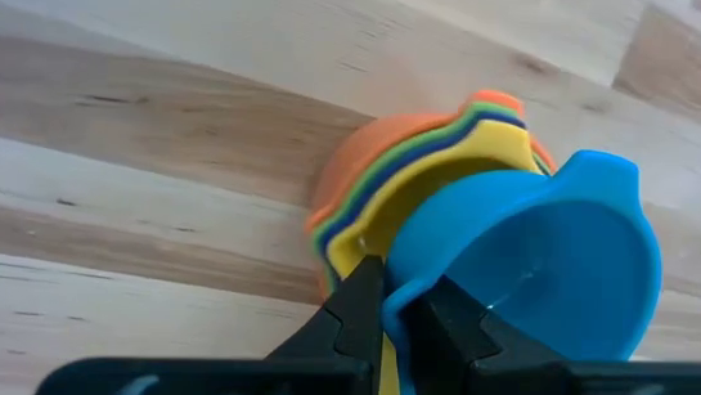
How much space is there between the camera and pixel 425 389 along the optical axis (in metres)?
0.079

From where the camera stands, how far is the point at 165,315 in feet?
0.586

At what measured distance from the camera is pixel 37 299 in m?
0.166

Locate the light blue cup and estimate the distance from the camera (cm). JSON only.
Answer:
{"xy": [528, 266], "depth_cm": 12.3}

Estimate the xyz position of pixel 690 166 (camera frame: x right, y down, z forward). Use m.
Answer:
(0.177, -0.016, 0.211)

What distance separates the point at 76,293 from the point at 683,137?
0.289m

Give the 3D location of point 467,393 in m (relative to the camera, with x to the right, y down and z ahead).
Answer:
(0.017, 0.028, 0.058)

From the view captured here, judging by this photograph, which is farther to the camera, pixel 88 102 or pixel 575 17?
pixel 575 17

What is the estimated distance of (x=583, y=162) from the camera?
0.269 ft

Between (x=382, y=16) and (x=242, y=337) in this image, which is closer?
(x=382, y=16)

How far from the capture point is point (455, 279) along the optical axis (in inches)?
4.80

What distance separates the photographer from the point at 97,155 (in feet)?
0.508

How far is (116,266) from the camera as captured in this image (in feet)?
0.552

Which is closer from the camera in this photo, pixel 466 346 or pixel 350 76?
pixel 466 346

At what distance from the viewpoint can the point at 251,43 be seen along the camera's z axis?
0.154 m

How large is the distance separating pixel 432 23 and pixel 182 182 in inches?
4.60

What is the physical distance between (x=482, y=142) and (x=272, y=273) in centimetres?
11.0

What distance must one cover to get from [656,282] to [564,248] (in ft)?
0.074
